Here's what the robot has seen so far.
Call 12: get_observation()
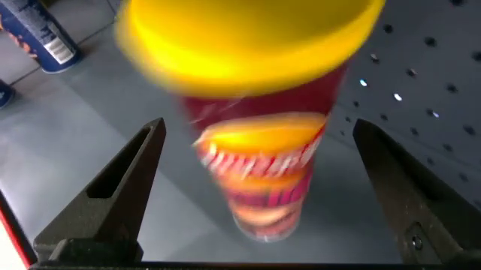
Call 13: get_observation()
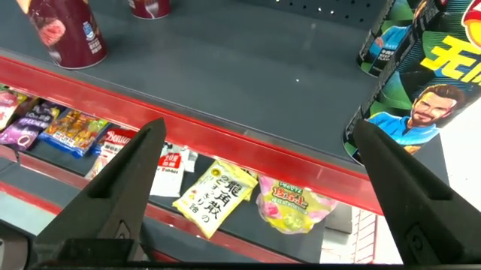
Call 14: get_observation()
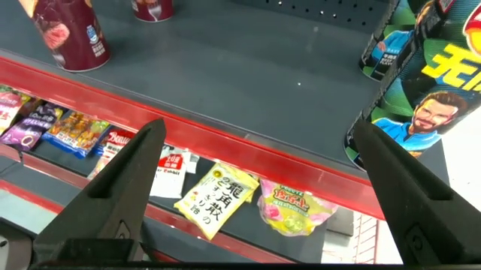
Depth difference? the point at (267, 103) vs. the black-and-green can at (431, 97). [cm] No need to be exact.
13 cm

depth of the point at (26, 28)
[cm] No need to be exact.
38 cm

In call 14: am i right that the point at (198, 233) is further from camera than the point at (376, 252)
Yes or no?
Yes

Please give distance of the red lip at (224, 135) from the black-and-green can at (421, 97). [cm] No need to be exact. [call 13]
17 cm

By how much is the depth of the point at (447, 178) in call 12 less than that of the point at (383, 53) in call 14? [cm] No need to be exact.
10 cm

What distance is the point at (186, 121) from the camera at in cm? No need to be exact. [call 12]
32 cm

